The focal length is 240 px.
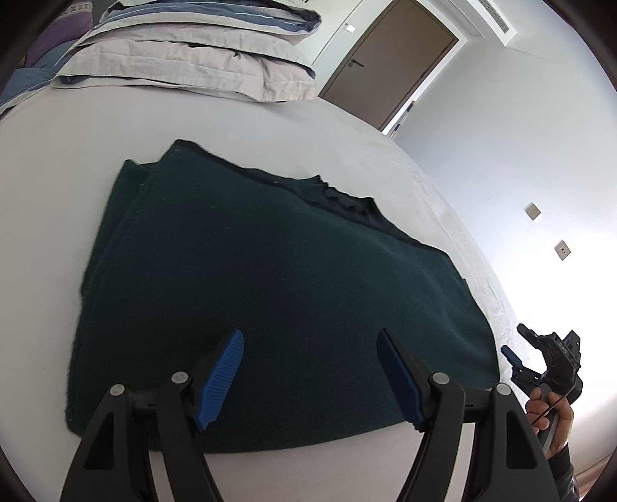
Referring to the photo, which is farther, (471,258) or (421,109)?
(421,109)

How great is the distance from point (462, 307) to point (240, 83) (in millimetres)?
598

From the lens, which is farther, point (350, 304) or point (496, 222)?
point (496, 222)

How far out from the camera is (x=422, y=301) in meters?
0.244

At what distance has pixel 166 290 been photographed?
0.117 m

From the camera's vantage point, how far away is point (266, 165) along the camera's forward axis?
293 millimetres

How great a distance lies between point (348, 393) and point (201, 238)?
0.477 ft

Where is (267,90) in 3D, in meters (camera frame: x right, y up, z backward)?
(-0.094, 0.393, -0.417)

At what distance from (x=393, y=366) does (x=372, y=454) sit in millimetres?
106

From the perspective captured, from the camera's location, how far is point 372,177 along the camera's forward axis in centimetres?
48.1

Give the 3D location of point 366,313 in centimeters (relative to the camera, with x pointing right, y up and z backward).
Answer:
(4.7, -4.0, -18.8)

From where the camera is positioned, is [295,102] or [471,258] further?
[295,102]

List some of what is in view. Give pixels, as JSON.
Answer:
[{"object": "brown door", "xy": [389, 61]}, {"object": "white bed sheet", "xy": [57, 173]}]

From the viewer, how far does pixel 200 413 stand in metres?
0.056

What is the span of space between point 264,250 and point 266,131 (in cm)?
29.6

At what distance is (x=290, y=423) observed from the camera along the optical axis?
112mm

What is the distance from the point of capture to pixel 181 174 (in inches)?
6.90

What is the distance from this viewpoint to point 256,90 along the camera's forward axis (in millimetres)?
410
